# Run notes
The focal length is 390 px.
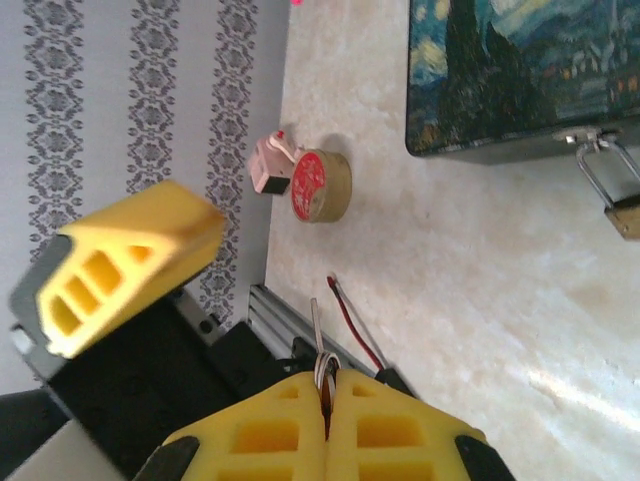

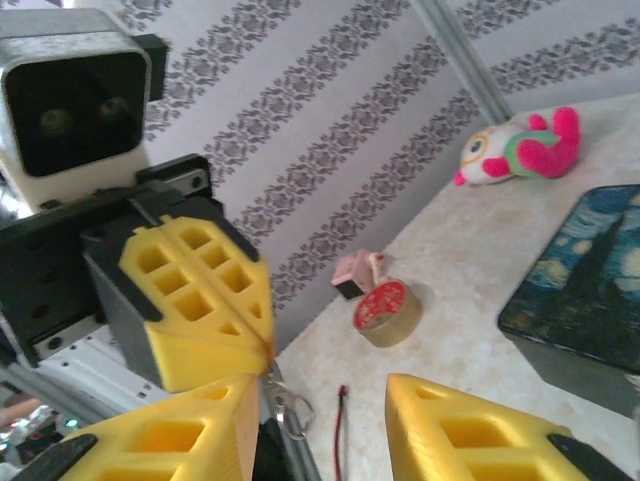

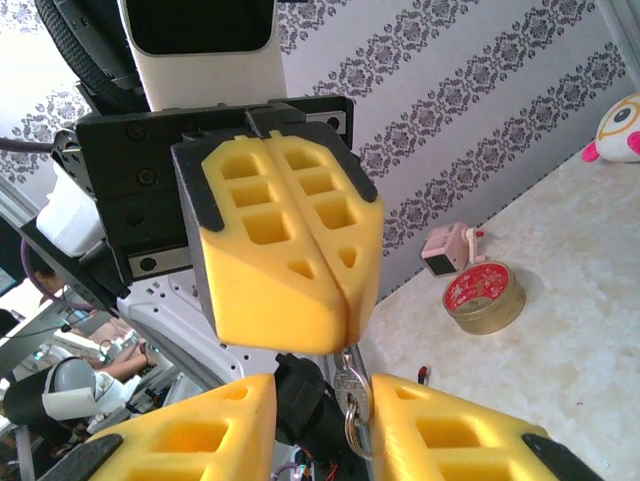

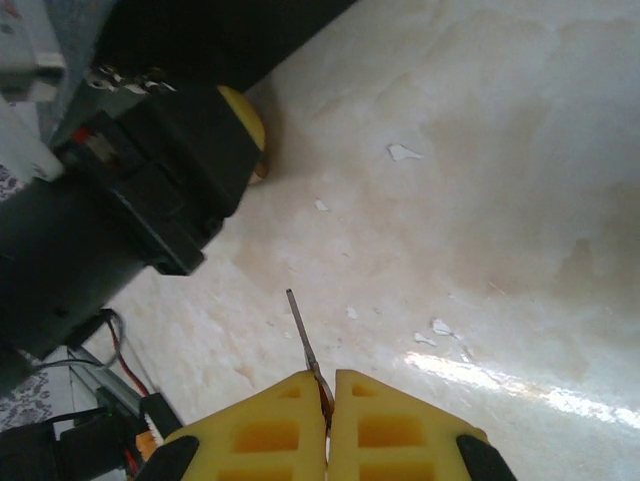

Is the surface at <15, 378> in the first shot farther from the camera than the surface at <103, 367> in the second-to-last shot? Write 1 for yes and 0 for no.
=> 0
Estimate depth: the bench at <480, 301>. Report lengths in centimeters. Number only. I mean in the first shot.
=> 34.1
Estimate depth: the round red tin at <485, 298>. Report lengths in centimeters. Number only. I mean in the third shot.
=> 49.4
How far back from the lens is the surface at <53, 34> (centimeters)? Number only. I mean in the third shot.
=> 19.8
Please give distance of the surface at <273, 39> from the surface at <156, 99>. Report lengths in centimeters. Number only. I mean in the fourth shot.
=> 6.6
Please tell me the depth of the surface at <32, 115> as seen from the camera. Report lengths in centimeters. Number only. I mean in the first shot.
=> 57.2
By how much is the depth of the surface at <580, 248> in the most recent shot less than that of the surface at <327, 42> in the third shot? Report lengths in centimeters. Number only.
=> 54.0
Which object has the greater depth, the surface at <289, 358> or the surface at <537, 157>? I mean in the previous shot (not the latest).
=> surface at <537, 157>
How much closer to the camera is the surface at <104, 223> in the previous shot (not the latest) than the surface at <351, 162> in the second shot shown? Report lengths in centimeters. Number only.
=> 66.9
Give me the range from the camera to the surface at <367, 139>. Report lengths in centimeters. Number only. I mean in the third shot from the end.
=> 80.5
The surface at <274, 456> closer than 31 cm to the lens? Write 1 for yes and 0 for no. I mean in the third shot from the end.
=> 0
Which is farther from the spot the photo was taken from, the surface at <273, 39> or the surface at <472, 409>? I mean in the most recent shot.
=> surface at <273, 39>
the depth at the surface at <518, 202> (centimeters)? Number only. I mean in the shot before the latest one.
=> 68.4
